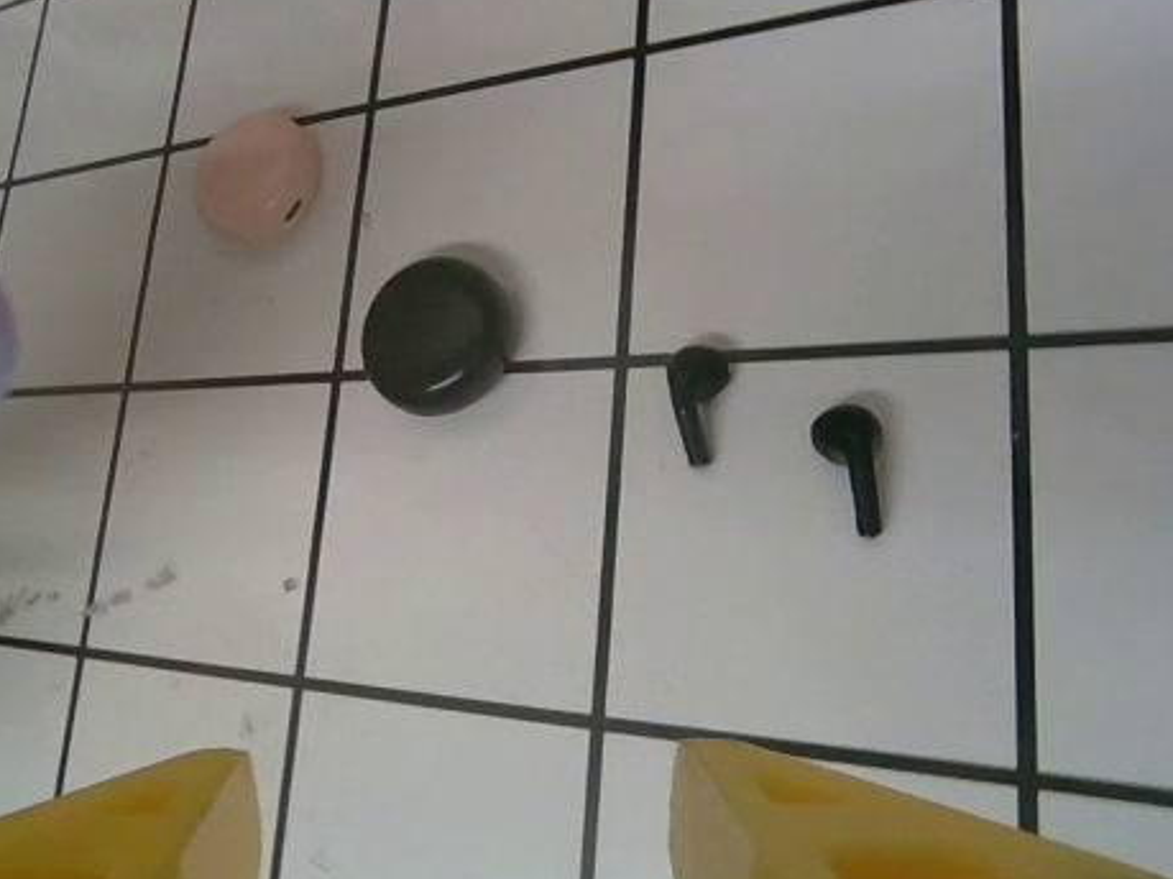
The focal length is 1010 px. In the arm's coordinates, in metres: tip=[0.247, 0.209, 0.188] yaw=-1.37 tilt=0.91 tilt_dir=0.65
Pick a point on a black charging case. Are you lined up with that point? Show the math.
Black charging case: pixel (443, 336)
Spot straight below the gripper: (829, 771)
Error right in the image ≈ -0.088 m
Error up in the image ≈ 0.124 m
Image right, in the arm's axes = (cos(yaw), sin(yaw)) = (cos(-1.37), sin(-1.37)) = (0.199, -0.980)
Image up, in the arm's axes = (-sin(yaw), cos(yaw)) = (0.980, 0.199)
Move = error right · image right + error up · image up = -0.088 · (0.199, -0.980) + 0.124 · (0.980, 0.199) = (0.104, 0.111) m
Goal = tip + move = (0.247, 0.209) + (0.104, 0.111) = (0.351, 0.320) m
Distance to move = √(0.104² + 0.111²) = 0.152 m
Lined up (within 0.02 m)? 0.152 ≥ 0.02, so no
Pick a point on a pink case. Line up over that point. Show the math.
Pink case: pixel (254, 175)
Spot straight below the gripper: (829, 771)
Error right in the image ≈ -0.161 m
Error up in the image ≈ 0.201 m
Image right, in the arm's axes = (cos(yaw), sin(yaw)) = (cos(-1.37), sin(-1.37)) = (0.199, -0.980)
Image up, in the arm's axes = (-sin(yaw), cos(yaw)) = (0.980, 0.199)
Move = error right · image right + error up · image up = -0.161 · (0.199, -0.980) + 0.201 · (0.980, 0.199) = (0.165, 0.198) m
Goal = tip + move = (0.247, 0.209) + (0.165, 0.198) = (0.412, 0.407) m
Distance to move = √(0.165² + 0.198²) = 0.258 m
Already lined up (within 0.02 m)? 0.258 ≥ 0.02, so no
